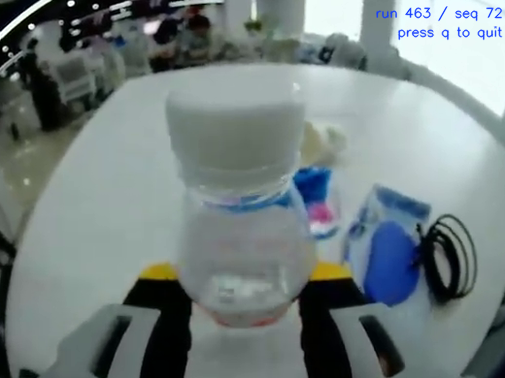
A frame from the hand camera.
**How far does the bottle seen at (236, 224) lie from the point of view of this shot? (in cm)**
6.3

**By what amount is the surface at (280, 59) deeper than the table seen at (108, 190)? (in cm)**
246.3

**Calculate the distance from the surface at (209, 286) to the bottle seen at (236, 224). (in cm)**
2.9

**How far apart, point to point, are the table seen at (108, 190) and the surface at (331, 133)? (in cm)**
34.0

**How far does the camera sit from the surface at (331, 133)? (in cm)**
27.6

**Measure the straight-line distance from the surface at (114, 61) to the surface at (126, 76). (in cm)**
93.2

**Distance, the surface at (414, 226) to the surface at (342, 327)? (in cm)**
24.4

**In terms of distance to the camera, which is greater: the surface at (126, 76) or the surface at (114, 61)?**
surface at (114, 61)

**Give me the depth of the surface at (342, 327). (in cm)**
5.0

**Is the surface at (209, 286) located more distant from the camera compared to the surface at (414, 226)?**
nope

